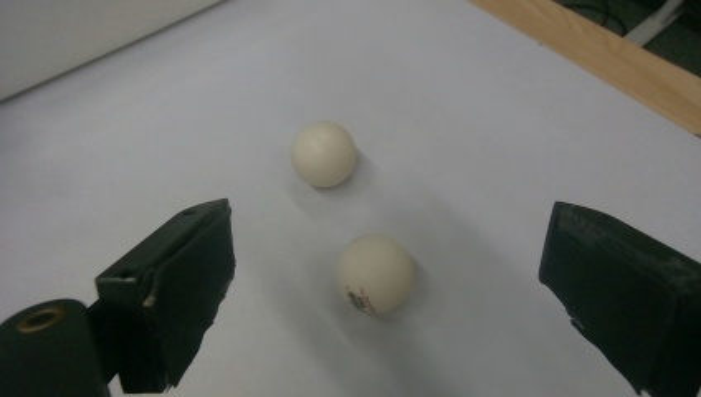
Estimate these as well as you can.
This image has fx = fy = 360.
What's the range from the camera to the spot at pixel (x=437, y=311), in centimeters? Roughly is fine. 20 centimeters
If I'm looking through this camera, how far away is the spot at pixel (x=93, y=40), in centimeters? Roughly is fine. 26 centimeters
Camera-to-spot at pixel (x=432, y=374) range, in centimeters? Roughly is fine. 18 centimeters
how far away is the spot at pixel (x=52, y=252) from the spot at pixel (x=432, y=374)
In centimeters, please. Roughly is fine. 22 centimeters
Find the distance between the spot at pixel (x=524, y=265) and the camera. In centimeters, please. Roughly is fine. 21 centimeters
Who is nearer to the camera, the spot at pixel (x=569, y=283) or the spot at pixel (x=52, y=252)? the spot at pixel (x=569, y=283)
